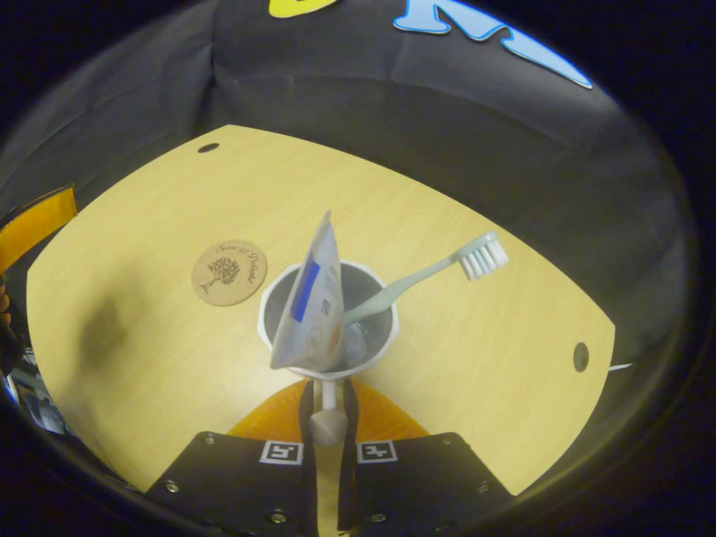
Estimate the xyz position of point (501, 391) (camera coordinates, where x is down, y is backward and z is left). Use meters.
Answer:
(0.136, -0.193, -0.157)

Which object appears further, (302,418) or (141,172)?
(141,172)

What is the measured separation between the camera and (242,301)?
23.4cm

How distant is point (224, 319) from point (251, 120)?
0.70 meters

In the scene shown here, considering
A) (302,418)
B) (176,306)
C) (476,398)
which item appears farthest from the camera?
(176,306)

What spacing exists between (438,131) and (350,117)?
20.7 centimetres

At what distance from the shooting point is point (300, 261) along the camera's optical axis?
0.901 ft

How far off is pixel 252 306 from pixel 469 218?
13.47 inches

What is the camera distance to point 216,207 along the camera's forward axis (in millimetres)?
327

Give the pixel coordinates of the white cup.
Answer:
(365,356)

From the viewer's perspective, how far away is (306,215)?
325 mm

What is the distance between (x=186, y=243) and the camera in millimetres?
277

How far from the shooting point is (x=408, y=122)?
0.39 m

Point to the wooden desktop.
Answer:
[149, 223]

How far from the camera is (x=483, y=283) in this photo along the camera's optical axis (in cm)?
28.0

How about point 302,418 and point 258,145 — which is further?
point 258,145

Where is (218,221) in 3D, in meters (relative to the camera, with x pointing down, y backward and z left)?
(-0.083, -0.307, 0.195)

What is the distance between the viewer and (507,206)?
1.249ft

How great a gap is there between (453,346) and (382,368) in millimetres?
79
